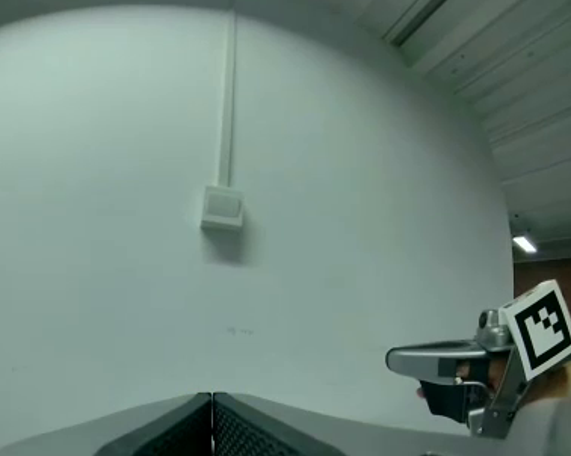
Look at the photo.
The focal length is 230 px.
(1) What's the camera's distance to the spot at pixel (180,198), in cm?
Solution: ~47.1 centimetres
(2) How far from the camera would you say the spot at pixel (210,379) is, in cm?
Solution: ~39.5 centimetres
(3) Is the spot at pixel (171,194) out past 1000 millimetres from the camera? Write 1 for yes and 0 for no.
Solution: 0
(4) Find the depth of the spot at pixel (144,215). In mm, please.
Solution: ~425 millimetres
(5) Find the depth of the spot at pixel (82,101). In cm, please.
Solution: ~42.5 centimetres
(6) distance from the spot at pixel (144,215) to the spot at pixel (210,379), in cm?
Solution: ~39.1 centimetres
